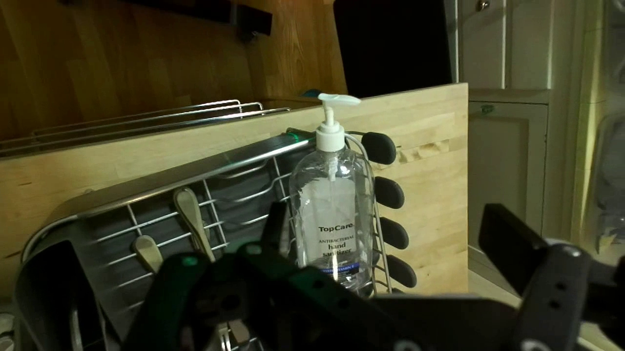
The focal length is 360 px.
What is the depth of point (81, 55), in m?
1.105
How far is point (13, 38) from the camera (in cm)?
103.4
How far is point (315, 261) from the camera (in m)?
0.433
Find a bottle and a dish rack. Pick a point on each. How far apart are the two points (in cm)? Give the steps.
Bottle: pixel (330, 186), depth ≈ 38.6 cm
Dish rack: pixel (237, 181), depth ≈ 42.4 cm
Offset across the image ≈ 10.9 cm
Depth offset = 42.4 − 38.6 = 3.8 cm
Straight-line distance = √(offset across the image² + depth offset²) = √(10.9² + 3.8²) = 11.5 cm
